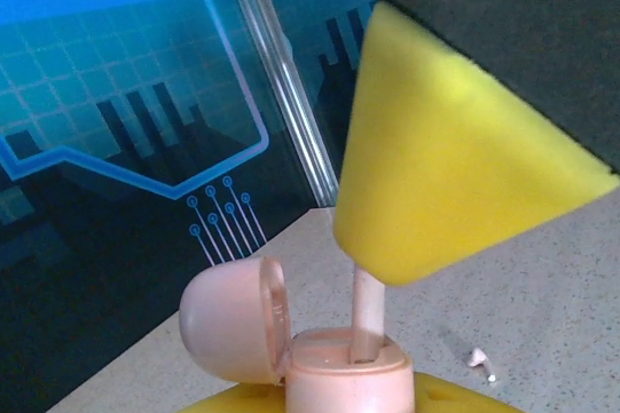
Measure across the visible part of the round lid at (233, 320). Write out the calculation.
Physical size ~ 1.9 cm
Opposite edges: (229, 263), (239, 382)
Size in the image = sqrt((239 - 229)**2 + (382 - 263)**2) = 119 px
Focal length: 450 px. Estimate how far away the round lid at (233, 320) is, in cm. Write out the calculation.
Depth = focal length * physical size / size in the image = 450 * 1.9 / 119 = 7.2 cm
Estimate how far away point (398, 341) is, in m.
0.41
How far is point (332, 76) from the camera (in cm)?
75.9
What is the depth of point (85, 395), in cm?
51.3
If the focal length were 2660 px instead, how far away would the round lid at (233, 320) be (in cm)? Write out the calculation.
Depth = focal length * physical size / size in the image = 2660 * 1.9 / 119 = 42.5 cm
